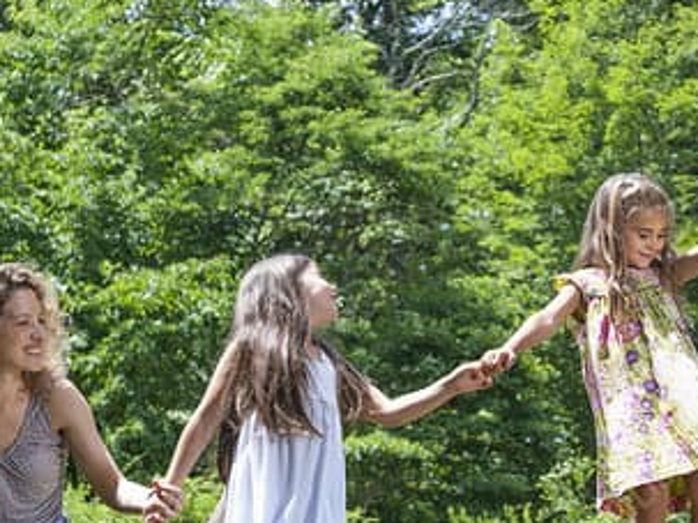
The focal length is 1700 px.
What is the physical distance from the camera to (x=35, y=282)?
21.1 feet

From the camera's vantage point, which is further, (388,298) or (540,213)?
(540,213)

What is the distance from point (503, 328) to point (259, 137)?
4563mm

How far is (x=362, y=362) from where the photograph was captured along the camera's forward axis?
23.7 metres

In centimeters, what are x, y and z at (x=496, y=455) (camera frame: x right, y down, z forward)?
(212, 279, 2444)

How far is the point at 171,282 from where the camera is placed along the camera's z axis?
20779 millimetres

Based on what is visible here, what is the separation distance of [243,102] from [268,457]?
19064 mm

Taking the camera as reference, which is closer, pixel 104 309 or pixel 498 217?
pixel 104 309

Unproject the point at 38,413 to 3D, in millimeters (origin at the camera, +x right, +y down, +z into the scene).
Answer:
(-1161, 568, 6372)

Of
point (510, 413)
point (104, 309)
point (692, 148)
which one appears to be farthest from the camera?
point (692, 148)

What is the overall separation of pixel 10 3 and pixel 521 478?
36.5 ft

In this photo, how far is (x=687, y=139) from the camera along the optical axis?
29219 mm

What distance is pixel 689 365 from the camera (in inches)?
278

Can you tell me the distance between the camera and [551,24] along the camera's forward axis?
31.0m

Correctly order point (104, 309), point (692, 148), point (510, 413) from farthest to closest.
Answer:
point (692, 148)
point (510, 413)
point (104, 309)

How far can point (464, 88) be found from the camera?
33699mm

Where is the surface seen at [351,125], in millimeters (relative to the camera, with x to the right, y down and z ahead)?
(35, -1940, 24329)

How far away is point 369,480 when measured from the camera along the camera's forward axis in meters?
22.9

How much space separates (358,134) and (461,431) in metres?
4.48

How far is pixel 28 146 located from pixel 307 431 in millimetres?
17162

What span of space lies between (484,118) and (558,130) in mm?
1436

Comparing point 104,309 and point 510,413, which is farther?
point 510,413

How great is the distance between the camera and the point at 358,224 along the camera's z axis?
24590 mm
